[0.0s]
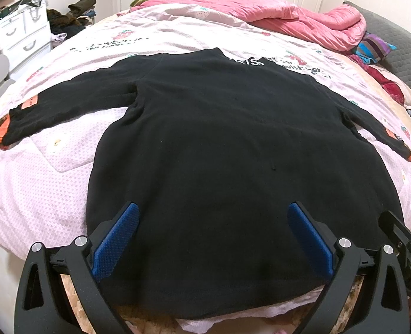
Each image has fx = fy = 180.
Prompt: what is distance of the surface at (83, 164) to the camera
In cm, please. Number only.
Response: 17.2

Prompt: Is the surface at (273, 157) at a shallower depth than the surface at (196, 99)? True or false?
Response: True

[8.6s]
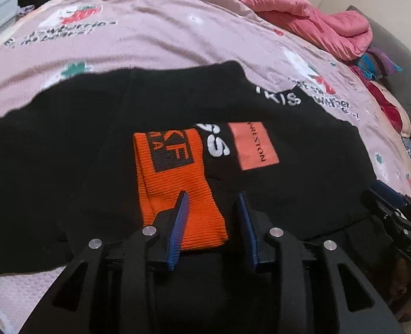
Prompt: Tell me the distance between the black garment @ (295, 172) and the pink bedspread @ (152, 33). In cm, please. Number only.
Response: 26.2

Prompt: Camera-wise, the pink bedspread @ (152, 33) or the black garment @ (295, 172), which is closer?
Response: black garment

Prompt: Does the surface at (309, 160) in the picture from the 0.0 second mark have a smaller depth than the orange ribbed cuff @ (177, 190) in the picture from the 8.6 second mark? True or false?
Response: False

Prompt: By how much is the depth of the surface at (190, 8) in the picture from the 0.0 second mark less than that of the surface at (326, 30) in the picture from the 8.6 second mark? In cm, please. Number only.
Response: 14.2

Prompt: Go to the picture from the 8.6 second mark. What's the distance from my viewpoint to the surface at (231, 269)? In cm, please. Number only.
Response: 10.5

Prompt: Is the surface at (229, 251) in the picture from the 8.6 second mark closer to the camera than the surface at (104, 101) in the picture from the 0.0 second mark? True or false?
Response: True

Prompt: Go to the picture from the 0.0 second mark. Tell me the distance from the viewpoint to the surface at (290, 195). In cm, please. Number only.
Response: 17.4

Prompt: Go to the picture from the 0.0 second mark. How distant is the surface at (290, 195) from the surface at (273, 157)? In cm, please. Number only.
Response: 4.7

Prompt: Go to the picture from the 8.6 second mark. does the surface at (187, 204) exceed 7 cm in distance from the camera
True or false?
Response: True

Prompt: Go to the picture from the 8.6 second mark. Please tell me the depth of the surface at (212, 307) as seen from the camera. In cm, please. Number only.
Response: 8.7

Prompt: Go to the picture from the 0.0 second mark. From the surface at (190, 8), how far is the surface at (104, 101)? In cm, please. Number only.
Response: 60.8

